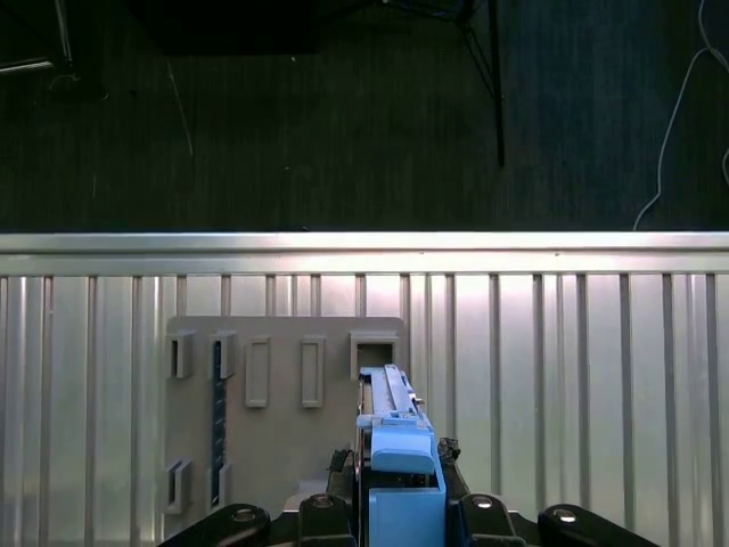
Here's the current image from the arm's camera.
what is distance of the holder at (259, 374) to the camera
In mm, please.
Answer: 382
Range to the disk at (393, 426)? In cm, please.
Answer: 14.3
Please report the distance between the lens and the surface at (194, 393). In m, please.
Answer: 0.386
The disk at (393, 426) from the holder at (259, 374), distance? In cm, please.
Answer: 26.1
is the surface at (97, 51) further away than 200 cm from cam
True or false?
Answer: false
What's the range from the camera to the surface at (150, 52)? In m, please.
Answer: 1.234
